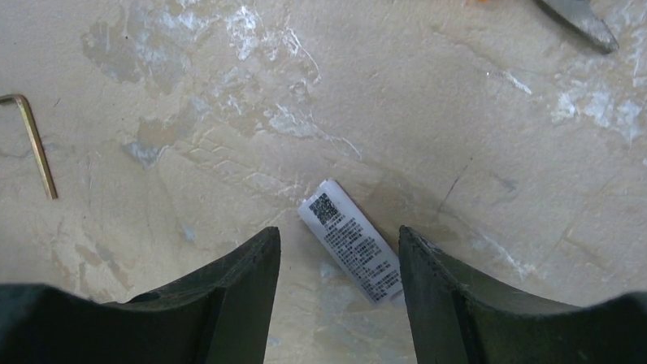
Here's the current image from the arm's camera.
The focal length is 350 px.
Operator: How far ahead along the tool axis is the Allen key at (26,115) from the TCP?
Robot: ~0.073 m
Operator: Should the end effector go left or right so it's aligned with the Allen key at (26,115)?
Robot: left
